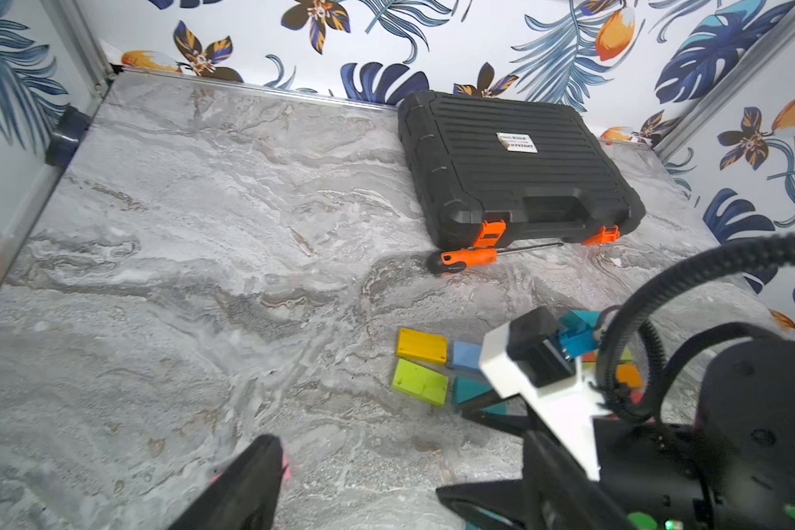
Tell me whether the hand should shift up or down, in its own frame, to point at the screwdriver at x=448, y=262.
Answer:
down
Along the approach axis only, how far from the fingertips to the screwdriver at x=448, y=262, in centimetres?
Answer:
approximately 33.7 cm
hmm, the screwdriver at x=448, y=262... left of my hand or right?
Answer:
right
